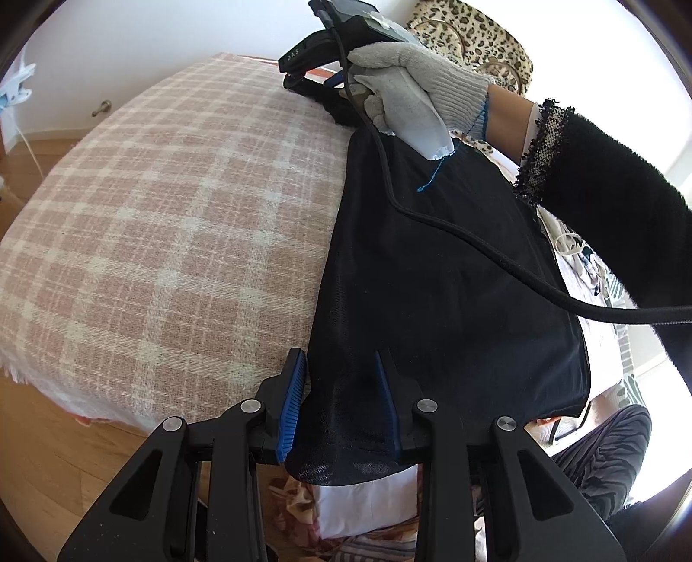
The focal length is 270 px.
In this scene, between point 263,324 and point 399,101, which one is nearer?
point 263,324

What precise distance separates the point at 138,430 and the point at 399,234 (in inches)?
7.87

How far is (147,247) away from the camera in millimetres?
121

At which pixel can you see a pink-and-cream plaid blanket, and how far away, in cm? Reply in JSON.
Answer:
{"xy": [173, 225], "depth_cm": 13.5}

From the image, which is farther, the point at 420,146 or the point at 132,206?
the point at 420,146

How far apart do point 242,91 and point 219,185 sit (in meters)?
0.21

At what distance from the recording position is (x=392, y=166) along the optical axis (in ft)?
0.76

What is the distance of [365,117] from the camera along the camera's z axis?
0.22 m

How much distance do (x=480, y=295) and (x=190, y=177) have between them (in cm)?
24.1

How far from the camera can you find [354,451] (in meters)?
0.10

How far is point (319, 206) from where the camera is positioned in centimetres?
18.7

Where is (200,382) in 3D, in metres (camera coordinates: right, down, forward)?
(-0.064, 0.043, 0.103)

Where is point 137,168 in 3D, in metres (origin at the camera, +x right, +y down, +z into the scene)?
(-0.155, -0.089, 0.143)

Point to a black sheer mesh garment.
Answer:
(446, 277)

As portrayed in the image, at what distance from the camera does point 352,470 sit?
0.335 feet

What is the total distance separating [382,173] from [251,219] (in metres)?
0.12

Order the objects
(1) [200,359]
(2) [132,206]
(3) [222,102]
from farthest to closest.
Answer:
(3) [222,102]
(2) [132,206]
(1) [200,359]

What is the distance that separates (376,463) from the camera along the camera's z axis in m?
0.10

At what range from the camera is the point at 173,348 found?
0.10 metres
